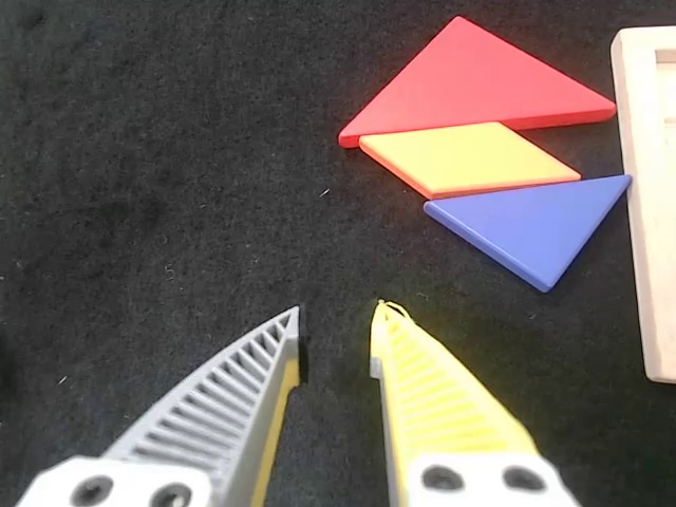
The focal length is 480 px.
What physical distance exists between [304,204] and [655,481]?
134mm

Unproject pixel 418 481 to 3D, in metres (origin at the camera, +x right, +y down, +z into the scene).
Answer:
(0.013, 0.034, 0.070)

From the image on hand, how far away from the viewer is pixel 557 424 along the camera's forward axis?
14.0 centimetres

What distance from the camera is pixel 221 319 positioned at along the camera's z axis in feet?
0.537

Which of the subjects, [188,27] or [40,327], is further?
[188,27]

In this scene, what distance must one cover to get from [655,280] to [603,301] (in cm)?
1.6

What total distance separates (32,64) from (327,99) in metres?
0.136

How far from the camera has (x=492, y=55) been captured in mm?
177

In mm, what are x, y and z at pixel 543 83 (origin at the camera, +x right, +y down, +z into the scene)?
(77, -58, 171)

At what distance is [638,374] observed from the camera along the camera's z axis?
0.462 ft

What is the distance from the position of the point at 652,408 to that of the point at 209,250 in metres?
0.147

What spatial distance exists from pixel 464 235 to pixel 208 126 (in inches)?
4.19

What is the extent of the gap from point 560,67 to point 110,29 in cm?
18.7

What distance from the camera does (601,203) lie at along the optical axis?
0.498ft

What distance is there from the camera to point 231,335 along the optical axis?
162 millimetres

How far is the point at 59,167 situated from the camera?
0.634 feet

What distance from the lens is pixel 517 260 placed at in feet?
0.492

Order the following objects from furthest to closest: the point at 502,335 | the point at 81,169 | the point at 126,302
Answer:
1. the point at 81,169
2. the point at 126,302
3. the point at 502,335

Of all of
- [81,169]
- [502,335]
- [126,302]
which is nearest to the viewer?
[502,335]

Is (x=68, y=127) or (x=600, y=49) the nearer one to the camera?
(x=600, y=49)

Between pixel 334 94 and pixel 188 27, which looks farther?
pixel 188 27

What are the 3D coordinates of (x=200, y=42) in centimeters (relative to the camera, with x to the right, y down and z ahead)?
(-5.3, -8.6, 20.4)

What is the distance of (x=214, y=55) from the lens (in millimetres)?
201
